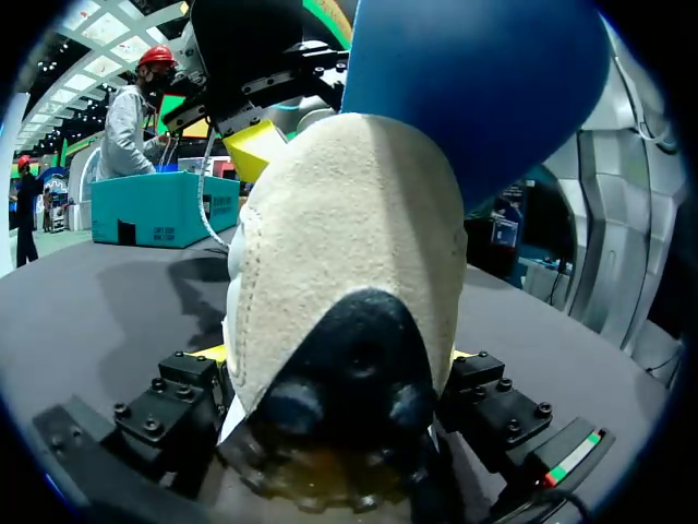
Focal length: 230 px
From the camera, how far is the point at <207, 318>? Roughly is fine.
It's roughly 17 centimeters from the lens.
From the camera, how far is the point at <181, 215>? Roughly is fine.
It's roughly 34 centimeters from the lens.
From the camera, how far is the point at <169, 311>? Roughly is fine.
It's roughly 16 centimeters from the lens.
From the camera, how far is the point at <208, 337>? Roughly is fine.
It's roughly 14 centimeters from the lens.
